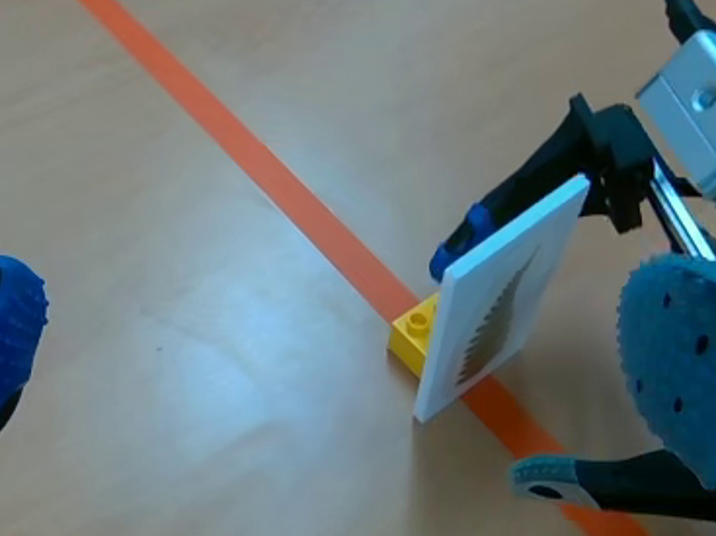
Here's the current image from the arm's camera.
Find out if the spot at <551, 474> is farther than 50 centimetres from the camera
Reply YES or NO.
NO.
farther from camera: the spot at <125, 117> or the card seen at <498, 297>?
The spot at <125, 117>.
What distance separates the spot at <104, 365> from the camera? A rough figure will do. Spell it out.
Thirty-two centimetres.
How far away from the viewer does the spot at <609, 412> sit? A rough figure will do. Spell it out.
Thirty-four centimetres.
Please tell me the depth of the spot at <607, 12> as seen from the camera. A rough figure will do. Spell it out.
Forty-nine centimetres.
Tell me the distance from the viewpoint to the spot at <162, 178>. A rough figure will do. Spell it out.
Thirty-eight centimetres.
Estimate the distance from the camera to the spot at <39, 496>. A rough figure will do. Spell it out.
Twenty-nine centimetres.
